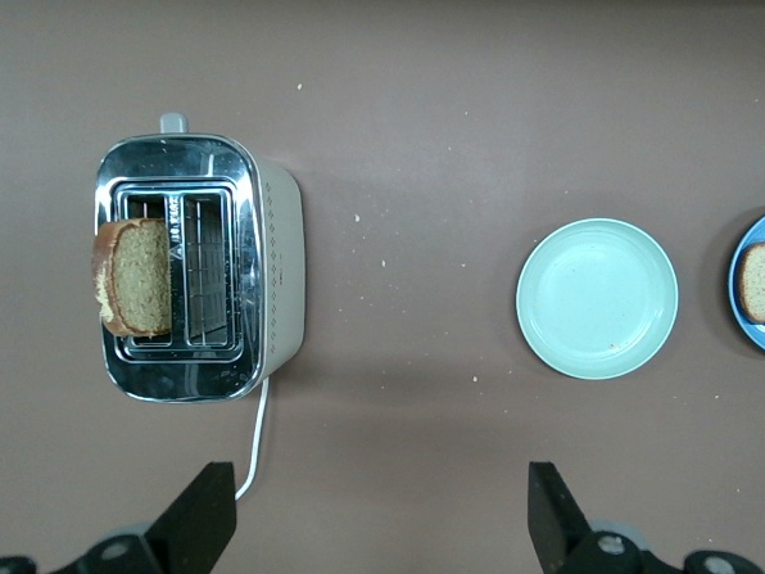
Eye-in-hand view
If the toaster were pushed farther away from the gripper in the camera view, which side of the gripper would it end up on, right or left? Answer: left
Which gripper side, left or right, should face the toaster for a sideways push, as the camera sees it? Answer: left
